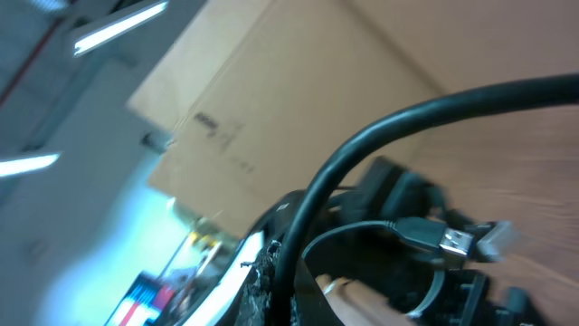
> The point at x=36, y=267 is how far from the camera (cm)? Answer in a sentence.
The estimated depth of the point at x=36, y=267 from the camera is 298.5 centimeters.
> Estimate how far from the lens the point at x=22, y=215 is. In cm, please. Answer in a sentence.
The point at x=22, y=215 is at a depth of 292.0 centimeters.
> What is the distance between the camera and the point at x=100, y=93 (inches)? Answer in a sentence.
The range from the camera to the point at x=100, y=93 is 116.1 inches.
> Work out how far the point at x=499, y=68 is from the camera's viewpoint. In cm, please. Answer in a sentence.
The estimated depth of the point at x=499, y=68 from the camera is 70.7 centimeters.
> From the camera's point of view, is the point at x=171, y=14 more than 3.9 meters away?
Nope
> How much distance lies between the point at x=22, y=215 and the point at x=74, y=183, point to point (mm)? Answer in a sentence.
Going straight from the point at x=22, y=215 to the point at x=74, y=183 covers 581 millimeters.
